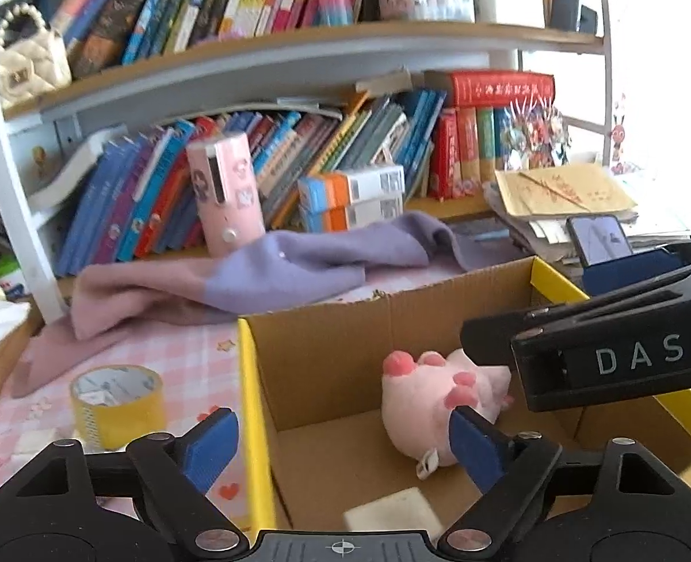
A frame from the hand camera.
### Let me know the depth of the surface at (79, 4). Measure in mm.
417 mm

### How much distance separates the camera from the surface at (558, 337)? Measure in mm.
93 mm

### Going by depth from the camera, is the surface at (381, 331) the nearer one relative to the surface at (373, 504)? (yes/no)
no

